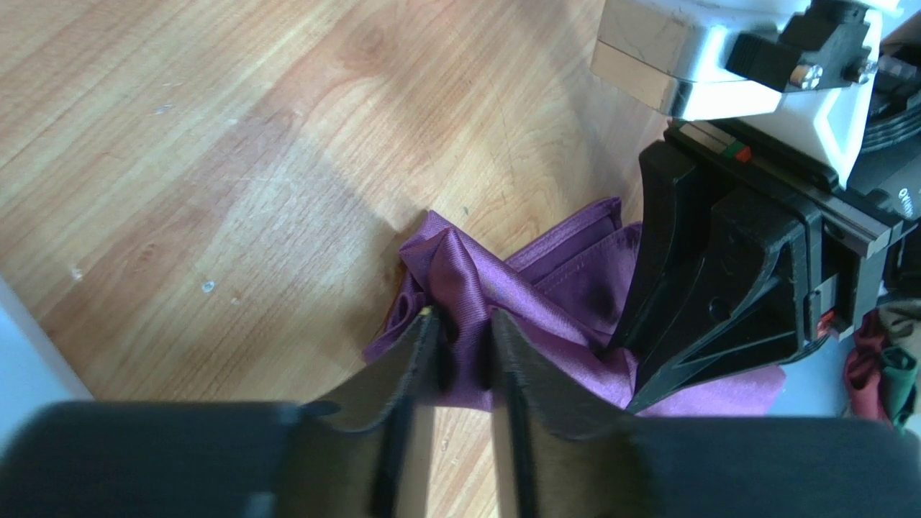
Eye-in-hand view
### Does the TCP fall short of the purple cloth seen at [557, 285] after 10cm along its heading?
no

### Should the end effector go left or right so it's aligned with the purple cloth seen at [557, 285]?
Right, judging by the image.

